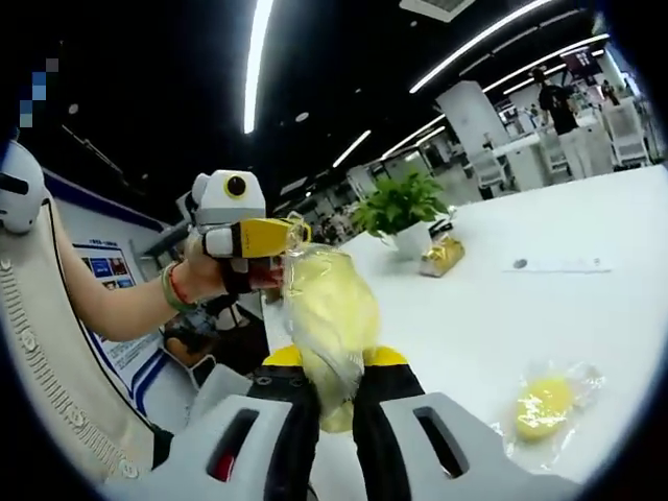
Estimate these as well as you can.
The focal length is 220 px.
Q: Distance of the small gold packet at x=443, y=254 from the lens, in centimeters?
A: Roughly 58.6 cm.
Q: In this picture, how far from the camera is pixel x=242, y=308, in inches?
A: 46.1 in or so.
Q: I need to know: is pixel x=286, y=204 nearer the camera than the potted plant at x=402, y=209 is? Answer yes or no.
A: No.
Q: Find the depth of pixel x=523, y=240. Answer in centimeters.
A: 45.5 cm.
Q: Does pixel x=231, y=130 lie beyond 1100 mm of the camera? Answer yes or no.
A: Yes.
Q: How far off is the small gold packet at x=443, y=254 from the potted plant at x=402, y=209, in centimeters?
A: Around 22.9 cm, point to point.
